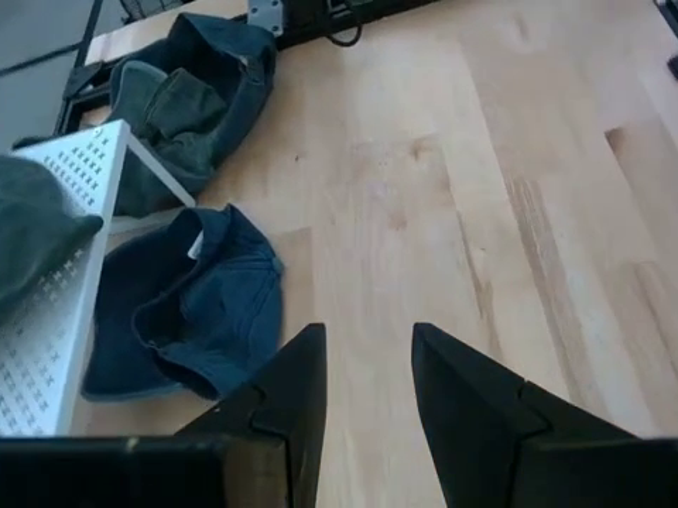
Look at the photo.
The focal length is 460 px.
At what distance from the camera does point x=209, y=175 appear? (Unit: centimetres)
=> 51.6 cm.
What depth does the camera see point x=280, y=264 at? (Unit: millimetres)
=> 446 mm.
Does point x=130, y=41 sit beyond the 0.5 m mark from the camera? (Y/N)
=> Y.
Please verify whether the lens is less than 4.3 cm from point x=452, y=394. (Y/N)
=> N.
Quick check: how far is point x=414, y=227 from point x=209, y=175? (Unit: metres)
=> 0.242 m.
